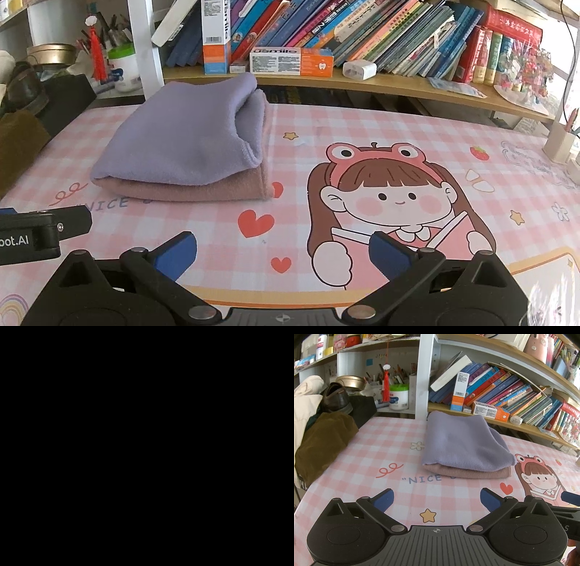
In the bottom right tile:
Operator: Which sits further from the lens, the spot at [505, 416] or the shoe at [335, 398]?
Robot: The spot at [505, 416]
Operator: What is the depth value of the brown garment at [324, 441]? No need to be exact.
Robot: ~23 cm
Operator: Can you tell if the mat at [352, 459] is closer to the camera than the spot at [353, 501]? (yes/no)
Robot: No
Operator: What's the depth to the spot at [503, 445]? No need to be exact.
Robot: ~27 cm
Operator: I want to know how far the spot at [518, 381] is from the camera. No need to be exact.
Robot: ~39 cm
Operator: Distance of the spot at [479, 412] from the lens? No need to be exact.
Robot: ~44 cm
